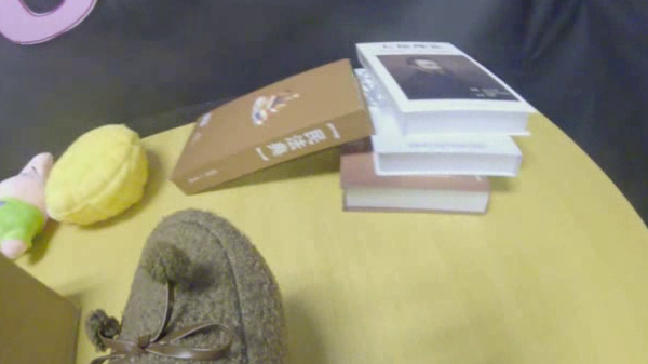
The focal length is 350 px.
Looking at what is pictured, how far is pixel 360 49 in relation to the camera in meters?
0.559

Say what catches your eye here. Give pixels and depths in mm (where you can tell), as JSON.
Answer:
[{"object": "yellow table", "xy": [489, 333], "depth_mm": 278}, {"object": "brown fleecy shoe", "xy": [203, 321]}, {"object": "brown book", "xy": [273, 128], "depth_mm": 422}, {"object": "yellow plush toy", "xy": [97, 175], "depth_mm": 396}]

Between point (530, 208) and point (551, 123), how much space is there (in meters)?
0.257

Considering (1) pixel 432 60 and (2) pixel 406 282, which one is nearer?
(2) pixel 406 282

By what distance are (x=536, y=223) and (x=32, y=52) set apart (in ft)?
3.140

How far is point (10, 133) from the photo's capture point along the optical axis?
0.607 metres

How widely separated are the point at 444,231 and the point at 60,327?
444 millimetres

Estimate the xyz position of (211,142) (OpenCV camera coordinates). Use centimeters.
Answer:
(-15.1, -6.8, 47.1)

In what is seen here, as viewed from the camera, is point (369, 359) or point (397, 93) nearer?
point (369, 359)

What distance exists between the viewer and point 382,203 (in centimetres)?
39.5

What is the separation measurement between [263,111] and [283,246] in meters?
0.217

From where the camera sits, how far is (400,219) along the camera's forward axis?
0.391m

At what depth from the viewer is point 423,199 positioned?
1.263 ft

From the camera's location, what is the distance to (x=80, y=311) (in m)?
0.323

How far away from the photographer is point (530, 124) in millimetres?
524

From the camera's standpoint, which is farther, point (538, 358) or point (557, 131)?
point (557, 131)

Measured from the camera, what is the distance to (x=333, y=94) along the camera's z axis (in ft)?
1.415

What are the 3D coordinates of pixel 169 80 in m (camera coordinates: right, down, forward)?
(-0.313, -0.269, 0.688)
